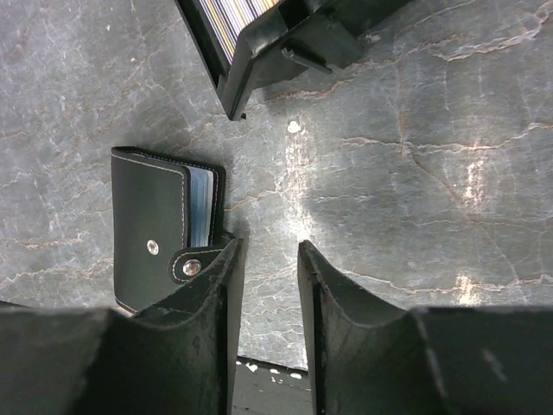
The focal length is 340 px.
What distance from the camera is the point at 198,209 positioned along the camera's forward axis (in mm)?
191

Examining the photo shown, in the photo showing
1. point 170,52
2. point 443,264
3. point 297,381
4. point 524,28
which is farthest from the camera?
point 297,381

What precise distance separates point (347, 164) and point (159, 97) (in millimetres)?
122

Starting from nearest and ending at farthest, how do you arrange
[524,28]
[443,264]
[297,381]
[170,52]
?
1. [524,28]
2. [443,264]
3. [170,52]
4. [297,381]

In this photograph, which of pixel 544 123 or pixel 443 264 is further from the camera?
pixel 443 264

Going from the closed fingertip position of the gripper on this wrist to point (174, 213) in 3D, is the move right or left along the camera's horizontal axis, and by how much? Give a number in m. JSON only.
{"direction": "left", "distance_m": 0.053}

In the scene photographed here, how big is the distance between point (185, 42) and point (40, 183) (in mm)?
177

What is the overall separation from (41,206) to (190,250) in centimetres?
18.0

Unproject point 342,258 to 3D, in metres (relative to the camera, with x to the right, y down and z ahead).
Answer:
(0.037, 0.027, 0.186)

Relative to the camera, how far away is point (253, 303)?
21.7 centimetres

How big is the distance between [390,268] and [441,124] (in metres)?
0.075

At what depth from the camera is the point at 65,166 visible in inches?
10.04

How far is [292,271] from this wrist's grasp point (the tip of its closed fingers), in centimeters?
5.6

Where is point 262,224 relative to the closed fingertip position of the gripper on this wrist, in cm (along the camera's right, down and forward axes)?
(-0.5, -0.8, 5.1)

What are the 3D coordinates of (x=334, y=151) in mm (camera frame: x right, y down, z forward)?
(31, -29, 174)

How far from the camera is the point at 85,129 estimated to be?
23.8 centimetres

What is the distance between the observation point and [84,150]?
0.796ft

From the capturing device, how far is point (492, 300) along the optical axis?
16.1cm

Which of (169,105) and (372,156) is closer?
(372,156)

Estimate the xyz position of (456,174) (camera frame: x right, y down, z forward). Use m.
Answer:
(0.083, -0.016, 0.154)

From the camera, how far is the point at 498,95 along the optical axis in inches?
5.56

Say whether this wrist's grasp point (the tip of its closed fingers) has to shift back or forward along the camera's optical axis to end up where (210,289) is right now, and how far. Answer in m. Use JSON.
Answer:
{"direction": "back", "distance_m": 0.057}

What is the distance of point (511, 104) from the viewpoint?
14.0 centimetres

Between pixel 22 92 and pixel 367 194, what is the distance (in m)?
0.265

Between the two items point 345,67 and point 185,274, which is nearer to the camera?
point 345,67

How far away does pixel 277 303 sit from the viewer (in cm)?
21.0

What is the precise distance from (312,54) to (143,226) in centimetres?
14.0
